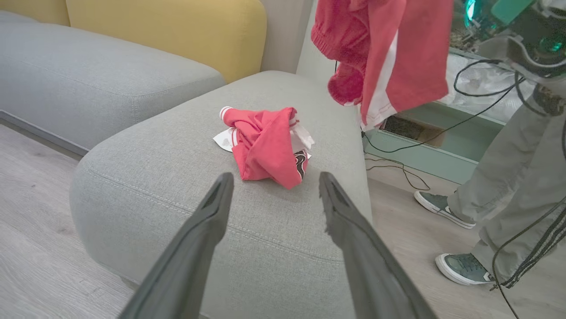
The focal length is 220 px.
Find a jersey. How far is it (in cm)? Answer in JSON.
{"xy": [264, 146], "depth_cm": 30.8}
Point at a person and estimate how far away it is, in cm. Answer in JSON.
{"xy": [509, 177], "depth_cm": 71.0}
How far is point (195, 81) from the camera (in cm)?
82.9
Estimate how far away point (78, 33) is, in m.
0.941
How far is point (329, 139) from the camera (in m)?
0.557
